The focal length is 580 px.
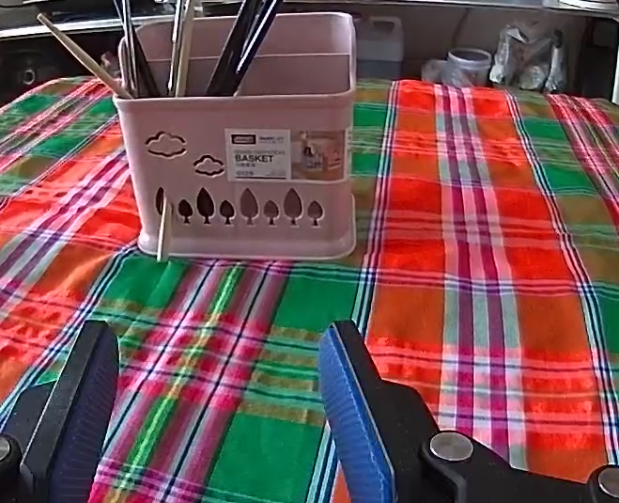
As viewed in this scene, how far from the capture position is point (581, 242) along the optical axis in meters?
0.38

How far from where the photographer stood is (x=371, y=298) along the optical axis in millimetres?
338

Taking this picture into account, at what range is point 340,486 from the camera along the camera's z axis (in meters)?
0.23

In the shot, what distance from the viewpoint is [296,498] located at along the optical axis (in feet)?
0.75

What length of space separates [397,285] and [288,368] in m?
0.09

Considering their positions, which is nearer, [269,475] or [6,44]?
[269,475]

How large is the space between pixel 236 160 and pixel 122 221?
121mm

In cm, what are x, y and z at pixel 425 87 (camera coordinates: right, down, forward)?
(14.0, -18.8, 65.5)

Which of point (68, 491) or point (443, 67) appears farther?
point (443, 67)

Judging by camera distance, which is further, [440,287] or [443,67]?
[443,67]

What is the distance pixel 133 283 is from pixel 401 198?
20.9 centimetres

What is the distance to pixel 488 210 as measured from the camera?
41.9cm

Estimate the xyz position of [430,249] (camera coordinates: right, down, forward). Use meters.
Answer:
(0.080, 0.000, 0.375)

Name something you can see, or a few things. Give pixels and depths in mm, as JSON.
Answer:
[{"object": "basket", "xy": [245, 163], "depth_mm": 345}]

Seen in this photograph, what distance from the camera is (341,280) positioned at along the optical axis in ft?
1.16

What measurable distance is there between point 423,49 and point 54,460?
167.3 cm

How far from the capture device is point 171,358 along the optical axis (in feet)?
0.97

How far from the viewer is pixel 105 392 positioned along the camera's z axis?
0.338 feet
